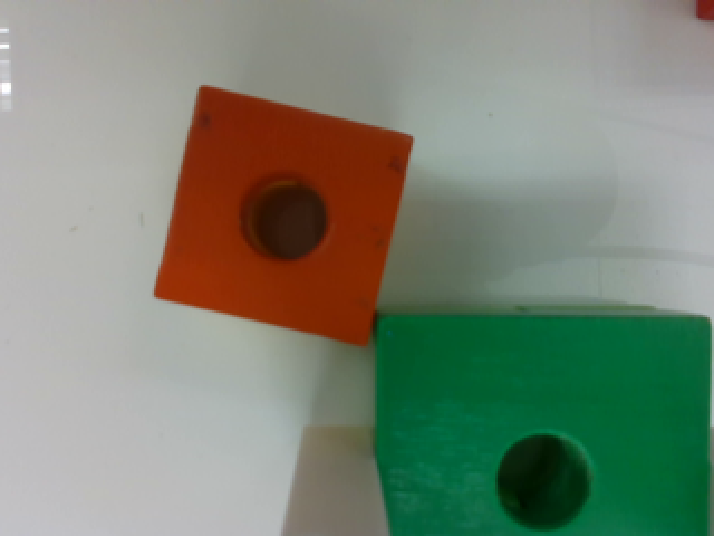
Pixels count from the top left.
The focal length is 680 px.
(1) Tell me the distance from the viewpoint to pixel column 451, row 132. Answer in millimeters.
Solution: 145
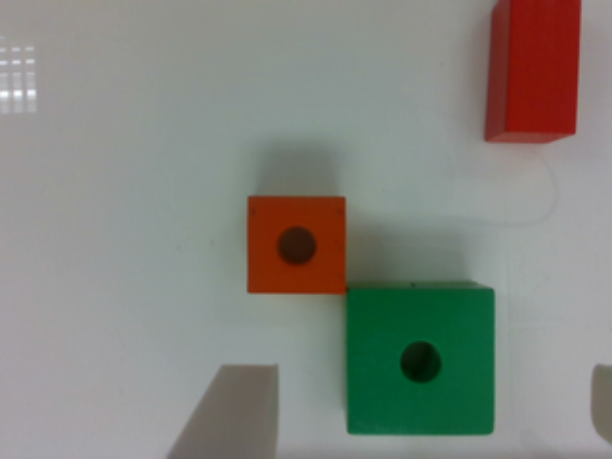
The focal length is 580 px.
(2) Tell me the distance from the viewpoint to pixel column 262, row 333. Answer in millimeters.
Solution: 260
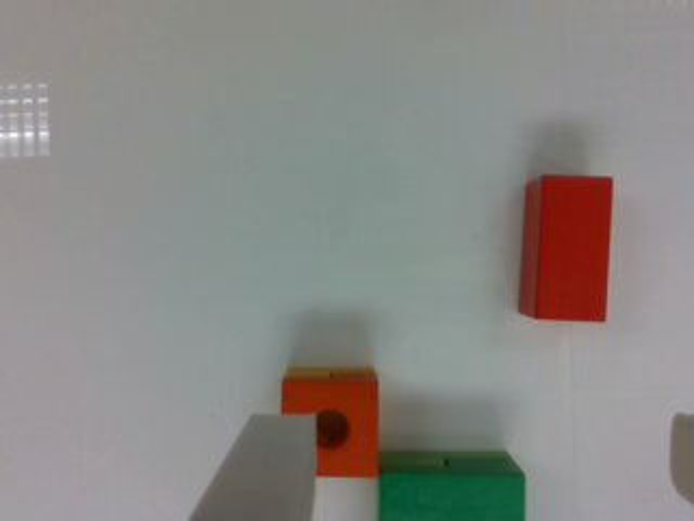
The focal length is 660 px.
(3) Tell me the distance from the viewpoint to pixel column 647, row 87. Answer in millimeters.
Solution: 299
